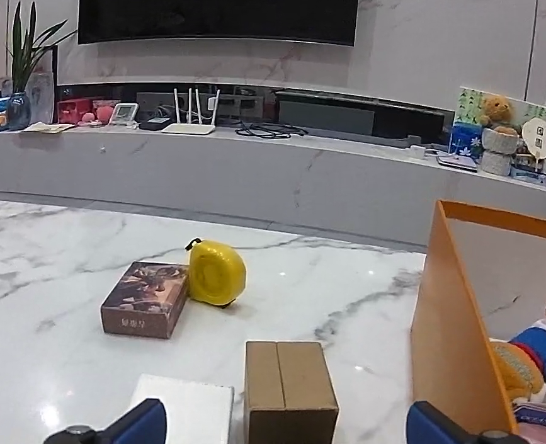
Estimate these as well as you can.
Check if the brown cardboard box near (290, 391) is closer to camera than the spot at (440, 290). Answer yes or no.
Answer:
yes
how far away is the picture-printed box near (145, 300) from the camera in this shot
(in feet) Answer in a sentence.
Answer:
It's roughly 1.2 feet from the lens.
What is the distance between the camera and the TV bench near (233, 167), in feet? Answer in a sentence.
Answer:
The camera is 5.8 feet from the TV bench near (233, 167).
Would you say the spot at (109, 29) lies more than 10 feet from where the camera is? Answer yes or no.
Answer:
no
